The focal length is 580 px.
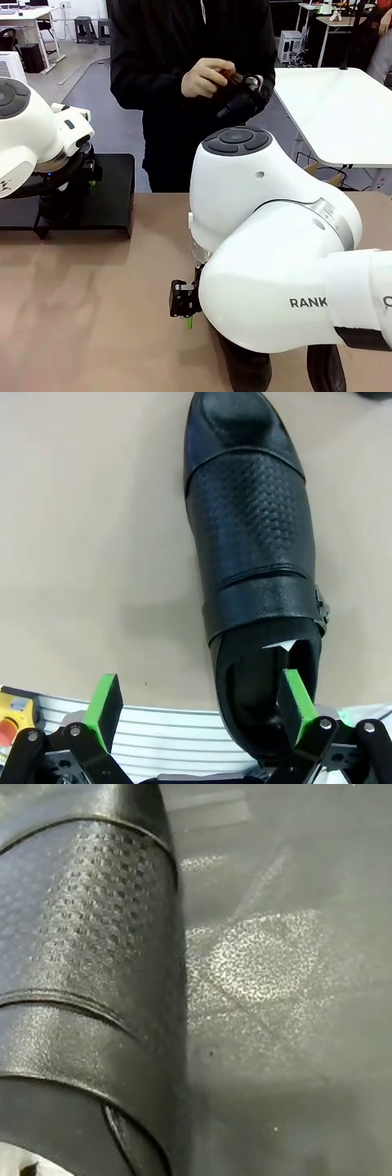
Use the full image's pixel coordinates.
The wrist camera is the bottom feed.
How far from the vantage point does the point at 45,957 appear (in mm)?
159

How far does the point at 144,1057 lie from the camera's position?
156mm

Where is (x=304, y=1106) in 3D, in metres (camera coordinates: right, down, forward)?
(0.043, 0.049, 0.222)

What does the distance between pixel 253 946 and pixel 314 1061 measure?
2.02 inches

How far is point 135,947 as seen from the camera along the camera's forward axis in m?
0.17

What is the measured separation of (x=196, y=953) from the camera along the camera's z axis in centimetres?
23.1

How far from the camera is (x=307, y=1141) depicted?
0.725ft

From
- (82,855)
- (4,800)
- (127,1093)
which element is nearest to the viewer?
(127,1093)

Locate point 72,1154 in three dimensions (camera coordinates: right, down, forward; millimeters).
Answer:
(-28, 39, 126)

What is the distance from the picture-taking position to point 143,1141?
143 mm

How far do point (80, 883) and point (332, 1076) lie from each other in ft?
0.40

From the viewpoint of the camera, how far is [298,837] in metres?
0.23

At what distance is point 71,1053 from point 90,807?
9.2 cm

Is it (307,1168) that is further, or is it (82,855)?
(307,1168)

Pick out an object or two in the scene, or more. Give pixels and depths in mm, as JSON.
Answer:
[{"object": "stand", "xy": [322, 976], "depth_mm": 226}]

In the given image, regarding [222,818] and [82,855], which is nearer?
[82,855]

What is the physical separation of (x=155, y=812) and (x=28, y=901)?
58mm

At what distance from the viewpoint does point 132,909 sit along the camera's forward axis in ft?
0.58
